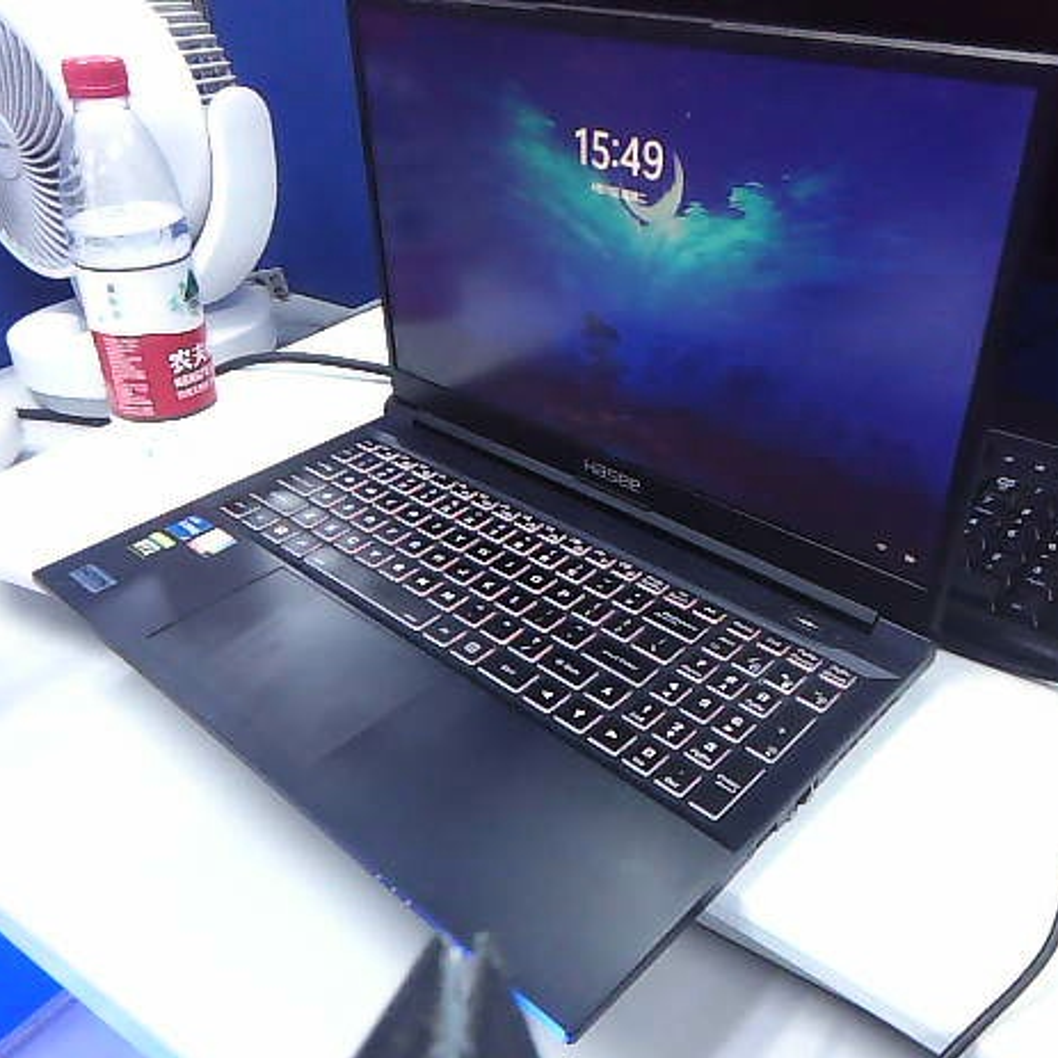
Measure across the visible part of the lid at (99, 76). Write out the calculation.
Actual size ≈ 3.0 cm
Endpoints: (65, 78), (126, 75)
Apparent size = √((126 - 65)² + (78 - 75)²) = 61 px
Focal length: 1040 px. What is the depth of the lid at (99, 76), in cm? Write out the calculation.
Distance = focal length · actual size / apparent size = 1040 · 3.0 / 61 = 51.1 cm
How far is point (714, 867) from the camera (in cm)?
35.9
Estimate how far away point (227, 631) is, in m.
0.473
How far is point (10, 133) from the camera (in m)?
0.749
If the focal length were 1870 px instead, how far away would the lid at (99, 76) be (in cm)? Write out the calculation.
Distance = focal length · actual size / apparent size = 1870 · 3.0 / 61 = 92.0 cm
